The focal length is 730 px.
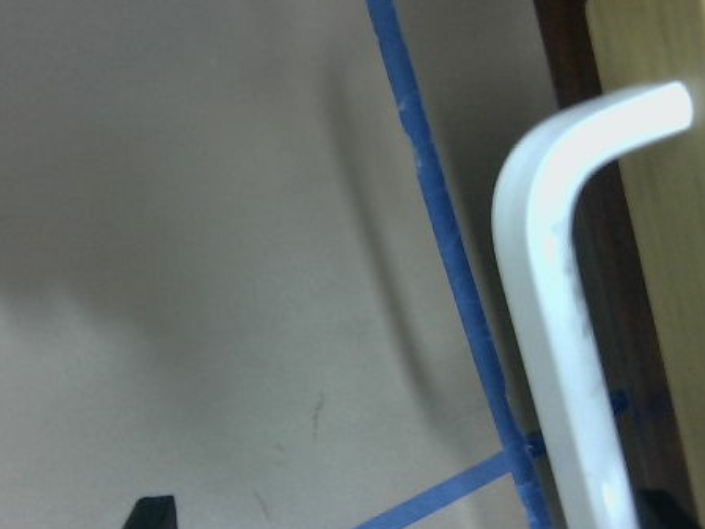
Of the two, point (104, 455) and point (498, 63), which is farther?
point (498, 63)

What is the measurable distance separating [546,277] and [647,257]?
50mm

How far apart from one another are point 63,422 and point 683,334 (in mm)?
194

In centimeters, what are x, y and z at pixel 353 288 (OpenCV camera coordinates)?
(0.0, 0.9, 26.7)

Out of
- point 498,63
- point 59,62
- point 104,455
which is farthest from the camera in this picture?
point 498,63

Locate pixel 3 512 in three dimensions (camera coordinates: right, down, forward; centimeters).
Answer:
(-11.5, 8.2, 24.1)

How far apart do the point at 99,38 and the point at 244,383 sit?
0.125 meters

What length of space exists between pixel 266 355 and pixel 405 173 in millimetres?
83

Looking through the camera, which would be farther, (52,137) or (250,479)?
(250,479)

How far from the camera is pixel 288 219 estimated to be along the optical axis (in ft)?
0.841

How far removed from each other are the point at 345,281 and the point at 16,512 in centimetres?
13.5

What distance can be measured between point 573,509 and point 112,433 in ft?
0.494

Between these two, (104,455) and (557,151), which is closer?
(557,151)

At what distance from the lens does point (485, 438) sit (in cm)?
29.3

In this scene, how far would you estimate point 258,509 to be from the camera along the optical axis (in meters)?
0.268

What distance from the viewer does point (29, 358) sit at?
237 millimetres

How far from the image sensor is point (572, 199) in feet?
0.559

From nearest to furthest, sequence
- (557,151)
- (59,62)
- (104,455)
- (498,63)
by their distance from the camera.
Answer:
1. (557,151)
2. (59,62)
3. (104,455)
4. (498,63)

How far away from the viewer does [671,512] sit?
0.134 meters

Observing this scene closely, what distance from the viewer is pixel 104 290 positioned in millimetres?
241

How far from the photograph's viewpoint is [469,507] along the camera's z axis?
0.295 metres

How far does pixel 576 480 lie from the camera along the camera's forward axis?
18.1 centimetres

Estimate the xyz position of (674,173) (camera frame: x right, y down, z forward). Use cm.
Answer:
(8.1, -2.3, 18.4)
